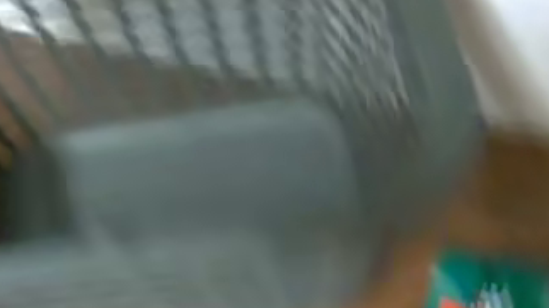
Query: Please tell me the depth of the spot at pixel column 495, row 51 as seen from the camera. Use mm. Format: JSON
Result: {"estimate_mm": 493}
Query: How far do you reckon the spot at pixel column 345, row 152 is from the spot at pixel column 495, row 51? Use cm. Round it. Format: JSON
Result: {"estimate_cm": 16}
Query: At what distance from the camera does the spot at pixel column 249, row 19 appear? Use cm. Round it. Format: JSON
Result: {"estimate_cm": 50}
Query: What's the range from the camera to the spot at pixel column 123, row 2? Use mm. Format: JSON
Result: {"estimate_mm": 475}
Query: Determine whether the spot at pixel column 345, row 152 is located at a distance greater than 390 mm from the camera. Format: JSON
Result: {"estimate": true}
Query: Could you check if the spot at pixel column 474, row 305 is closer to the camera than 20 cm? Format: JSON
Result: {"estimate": false}
